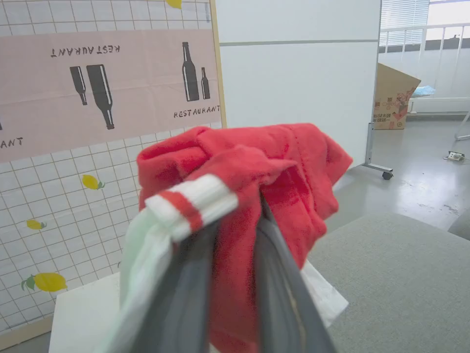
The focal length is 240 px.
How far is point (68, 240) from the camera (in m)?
0.773
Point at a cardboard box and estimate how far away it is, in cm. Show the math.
Location: (395, 86)
Edge pixels: (393, 128), (399, 71)
Size in the image = √((399 − 393)² + (128 − 71)²) = 57 px
Real size ≈ 52.5 cm
Depth = focal length × real size / size in the image = 240 × 52.5 / 57 = 221.1 cm
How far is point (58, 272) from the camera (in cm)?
79.1
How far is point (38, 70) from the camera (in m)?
0.609
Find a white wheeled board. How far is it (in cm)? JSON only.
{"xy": [299, 44], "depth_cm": 103.4}
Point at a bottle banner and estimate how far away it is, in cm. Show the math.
Location: (19, 97)
Edge pixels: (55, 33), (65, 149)
Size in the image = √((65 − 55)² + (149 − 33)²) = 116 px
Real size ≈ 30.7 cm
Depth = focal length × real size / size in the image = 240 × 30.7 / 116 = 63.5 cm
